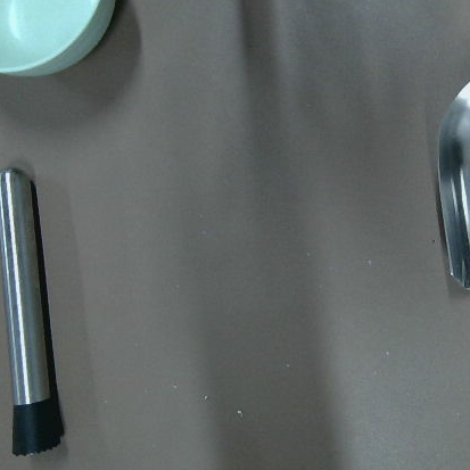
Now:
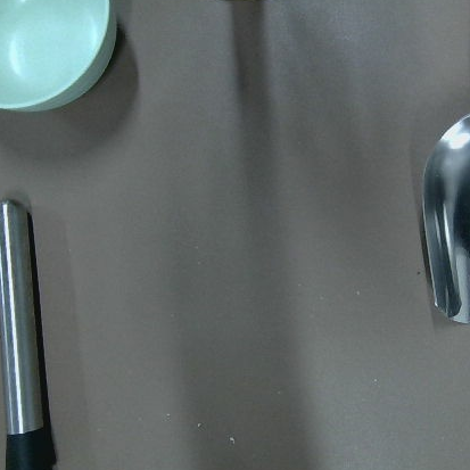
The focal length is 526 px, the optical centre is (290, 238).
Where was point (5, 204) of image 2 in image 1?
[7, 172]
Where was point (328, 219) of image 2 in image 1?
[338, 185]
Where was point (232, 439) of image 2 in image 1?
[240, 412]
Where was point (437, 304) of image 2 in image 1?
[453, 274]
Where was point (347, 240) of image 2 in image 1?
[358, 207]
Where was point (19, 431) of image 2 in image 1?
[26, 402]
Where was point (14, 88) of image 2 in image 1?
[13, 52]
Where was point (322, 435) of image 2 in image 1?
[332, 409]
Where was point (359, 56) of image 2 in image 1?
[371, 11]
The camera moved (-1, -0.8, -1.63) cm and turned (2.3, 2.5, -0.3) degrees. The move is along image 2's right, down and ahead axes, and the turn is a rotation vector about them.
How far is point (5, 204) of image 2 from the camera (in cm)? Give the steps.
In image 1: (7, 172)
Lens distortion: small
Without the rotation = (7, 172) rotated by (-2.3, -2.5, 0.3) degrees = (-22, 190)
Shift in x = -22 − 5 = -27 px
Pixels from centre = -22 − 290 = -312 px
Depth = (focal length × move right − pixels from centre × move ahead) / shift = (526 × (-1) − (-312) × (-1.63)) / (-27) = (-526 − 508.56) / (-27) = -1034.56 / (-27) = 38.3 cm
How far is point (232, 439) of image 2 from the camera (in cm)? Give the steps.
In image 1: (240, 412)
Lens distortion: small
Without the rotation = (240, 412) rotated by (-2.3, -2.5, 0.3) degrees = (215, 436)
Shift in x = 215 − 232 = -17 px
Pixels from centre = 215 − 290 = -75 px
Depth = (focal length × move right − pixels from centre × move ahead) / shift = (526 × (-1) − (-75) × (-1.63)) / (-17) = (-526 − 122.25) / (-17) = -648.25 / (-17) = 38.1 cm
